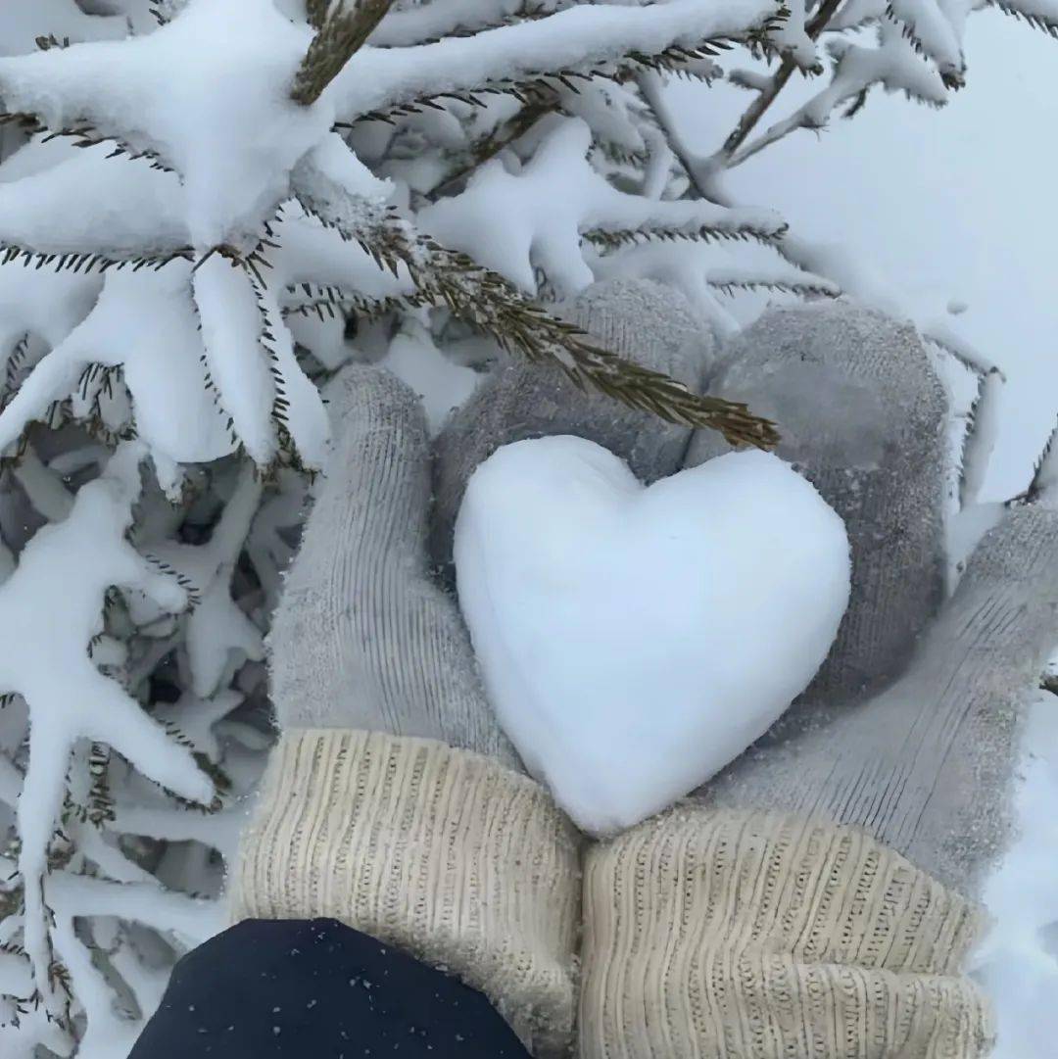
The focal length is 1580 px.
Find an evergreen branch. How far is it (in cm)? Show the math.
Location: (520, 318)
Edge pixels: (300, 192), (770, 446)
Apparent size = √((770 - 300)² + (446 - 192)²) = 534 px
Actual size ≈ 14.0 cm
Distance from the camera = focal length × actual size / apparent size = 1580 × 14.0 / 534 = 41.4 cm
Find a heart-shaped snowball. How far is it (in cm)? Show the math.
Location: (643, 614)
Edge pixels: (478, 655), (846, 560)
Apparent size = √((846 - 478)² + (655 - 560)²) = 380 px
Actual size ≈ 12.3 cm
Distance from the camera = focal length × actual size / apparent size = 1580 × 12.3 / 380 = 51.1 cm
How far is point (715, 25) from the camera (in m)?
0.441
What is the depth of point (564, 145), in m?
0.617
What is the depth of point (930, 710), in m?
0.511
